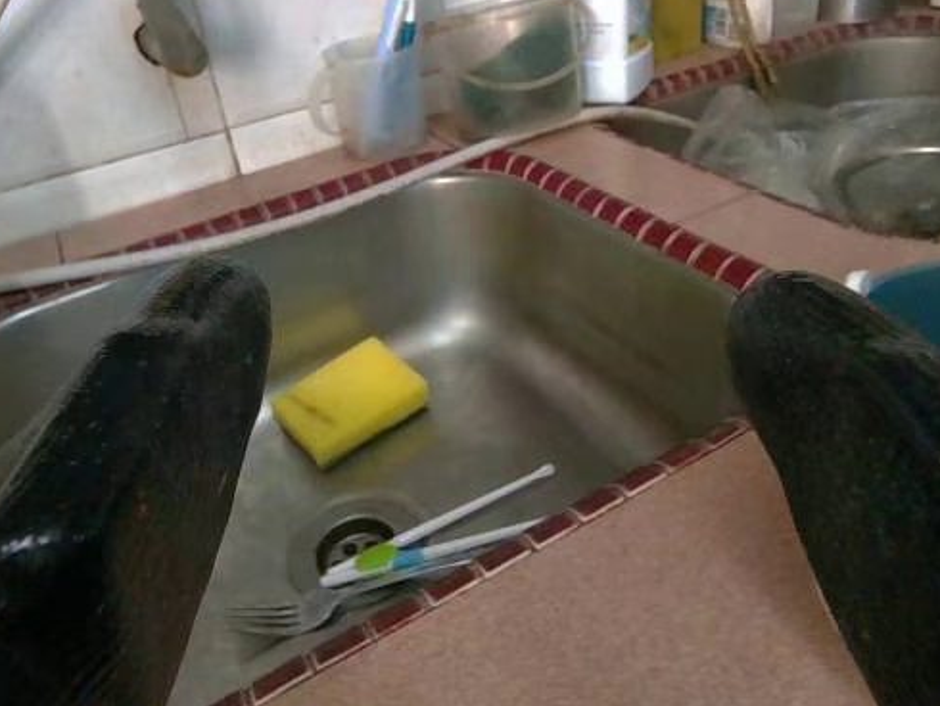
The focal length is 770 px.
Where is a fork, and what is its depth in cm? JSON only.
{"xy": [277, 618], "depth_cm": 42.7}
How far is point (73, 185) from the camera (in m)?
0.530
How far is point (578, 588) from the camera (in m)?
0.238
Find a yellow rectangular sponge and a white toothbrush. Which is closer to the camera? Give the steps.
Yellow rectangular sponge: at (348, 396), depth ≈ 54.4 cm
White toothbrush: at (442, 520), depth ≈ 46.6 cm
Depths: 46.6 < 54.4
Answer: white toothbrush
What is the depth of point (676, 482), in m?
0.270
